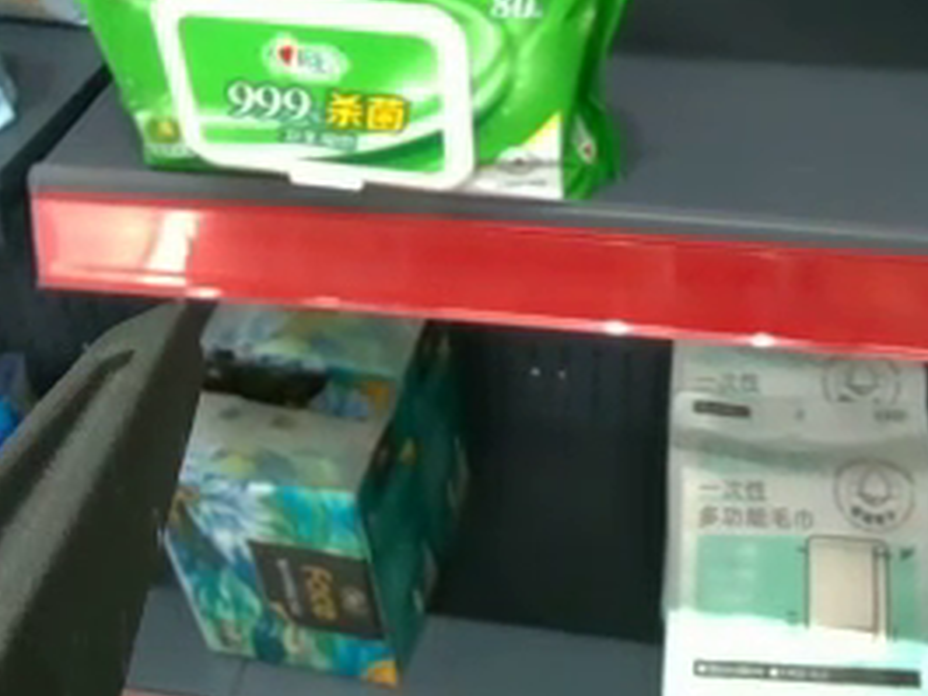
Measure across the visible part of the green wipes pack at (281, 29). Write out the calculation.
True size: about 18.1 cm
Edges: (93, 18), (607, 48)
Size in pixels = sqrt((607 - 93)^2 + (48 - 18)^2) = 515 px
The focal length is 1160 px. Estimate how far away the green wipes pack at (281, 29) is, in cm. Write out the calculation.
Depth = focal length * true size / size in pixels = 1160 * 18.1 / 515 = 40.8 cm
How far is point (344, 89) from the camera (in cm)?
40.7
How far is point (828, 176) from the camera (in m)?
0.46
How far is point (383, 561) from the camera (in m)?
0.66
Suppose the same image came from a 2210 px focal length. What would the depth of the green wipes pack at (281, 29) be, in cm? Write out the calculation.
Depth = focal length * true size / size in pixels = 2210 * 18.1 / 515 = 77.7 cm
